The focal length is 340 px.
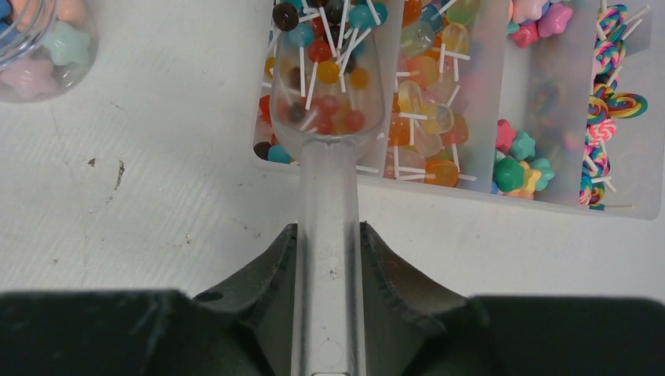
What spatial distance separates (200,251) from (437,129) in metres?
0.176

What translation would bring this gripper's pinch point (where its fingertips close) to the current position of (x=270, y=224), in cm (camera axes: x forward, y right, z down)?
(7.8, -4.0, 0.4)

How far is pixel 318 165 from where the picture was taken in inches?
5.76

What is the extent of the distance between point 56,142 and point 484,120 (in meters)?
0.267

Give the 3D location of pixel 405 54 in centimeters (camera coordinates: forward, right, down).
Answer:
(22.2, 4.8, -9.0)

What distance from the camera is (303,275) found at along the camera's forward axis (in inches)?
4.91

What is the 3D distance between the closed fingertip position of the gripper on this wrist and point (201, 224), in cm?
10.6

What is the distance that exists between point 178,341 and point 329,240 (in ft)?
0.312

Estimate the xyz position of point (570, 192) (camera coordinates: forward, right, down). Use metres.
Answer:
(0.241, 0.171, 0.001)

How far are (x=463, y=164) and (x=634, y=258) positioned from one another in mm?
228

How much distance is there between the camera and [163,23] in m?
0.210

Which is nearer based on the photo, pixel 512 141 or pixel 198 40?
pixel 198 40

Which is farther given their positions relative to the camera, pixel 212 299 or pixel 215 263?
pixel 215 263

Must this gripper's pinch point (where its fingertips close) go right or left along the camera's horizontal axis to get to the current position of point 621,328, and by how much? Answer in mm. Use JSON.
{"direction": "right", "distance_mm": 29}

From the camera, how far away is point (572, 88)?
0.808 feet

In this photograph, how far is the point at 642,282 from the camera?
1.049 ft

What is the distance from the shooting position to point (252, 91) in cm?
22.4

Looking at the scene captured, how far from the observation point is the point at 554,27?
0.248 meters

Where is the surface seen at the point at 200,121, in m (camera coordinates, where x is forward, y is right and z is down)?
(0.215, -0.085, -0.044)

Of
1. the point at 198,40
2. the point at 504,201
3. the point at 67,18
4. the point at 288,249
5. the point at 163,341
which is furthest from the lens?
the point at 504,201

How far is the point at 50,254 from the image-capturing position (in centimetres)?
19.3

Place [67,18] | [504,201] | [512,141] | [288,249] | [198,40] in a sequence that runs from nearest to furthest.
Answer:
[288,249] < [67,18] < [198,40] < [504,201] < [512,141]

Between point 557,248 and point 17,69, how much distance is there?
1.300 ft

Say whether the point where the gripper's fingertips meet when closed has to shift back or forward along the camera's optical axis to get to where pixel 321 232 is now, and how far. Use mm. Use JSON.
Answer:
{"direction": "back", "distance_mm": 18}

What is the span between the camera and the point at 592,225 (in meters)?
0.304

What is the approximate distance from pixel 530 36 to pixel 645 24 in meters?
0.090

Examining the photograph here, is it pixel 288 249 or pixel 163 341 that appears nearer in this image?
pixel 163 341
